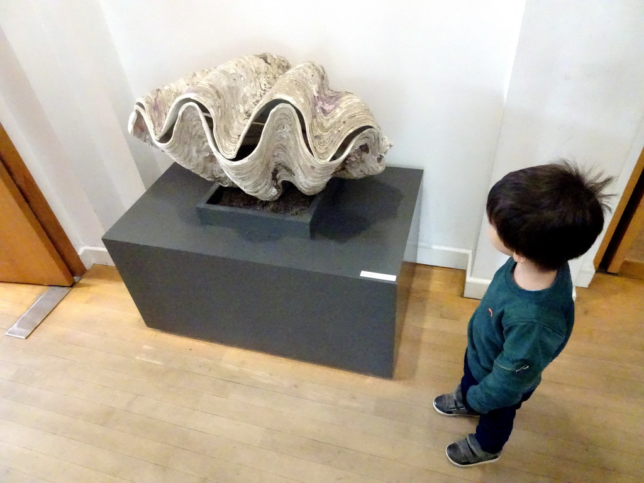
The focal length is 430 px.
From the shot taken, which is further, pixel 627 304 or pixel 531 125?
pixel 627 304

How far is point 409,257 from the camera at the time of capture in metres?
1.30

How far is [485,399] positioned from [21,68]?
5.12 feet

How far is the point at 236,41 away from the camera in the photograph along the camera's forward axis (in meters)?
1.33

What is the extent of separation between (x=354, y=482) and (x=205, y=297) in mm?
657

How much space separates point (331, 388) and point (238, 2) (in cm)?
118

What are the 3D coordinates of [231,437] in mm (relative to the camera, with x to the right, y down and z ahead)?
(-259, 559, 1225)

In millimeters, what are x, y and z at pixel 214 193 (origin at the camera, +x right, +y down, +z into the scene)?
(-320, -144, 1280)

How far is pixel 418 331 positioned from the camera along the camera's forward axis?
4.79 ft

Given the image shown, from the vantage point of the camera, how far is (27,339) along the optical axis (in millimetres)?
1549

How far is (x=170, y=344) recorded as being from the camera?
4.88ft

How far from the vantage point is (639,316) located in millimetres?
1435

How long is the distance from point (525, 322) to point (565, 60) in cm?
63

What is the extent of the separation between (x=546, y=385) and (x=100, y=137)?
163cm

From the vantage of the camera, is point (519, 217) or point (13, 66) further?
point (13, 66)

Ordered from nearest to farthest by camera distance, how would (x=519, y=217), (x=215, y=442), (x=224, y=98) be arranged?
(x=519, y=217) → (x=224, y=98) → (x=215, y=442)

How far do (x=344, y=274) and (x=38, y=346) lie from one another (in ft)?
3.91

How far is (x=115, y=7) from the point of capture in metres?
1.33

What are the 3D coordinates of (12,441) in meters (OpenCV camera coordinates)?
(-0.91, 0.59, 1.27)

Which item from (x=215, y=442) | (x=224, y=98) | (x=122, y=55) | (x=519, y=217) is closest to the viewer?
(x=519, y=217)

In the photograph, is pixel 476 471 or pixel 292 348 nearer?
pixel 476 471

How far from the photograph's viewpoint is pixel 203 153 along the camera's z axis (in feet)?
3.67

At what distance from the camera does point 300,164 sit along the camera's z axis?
1001 millimetres
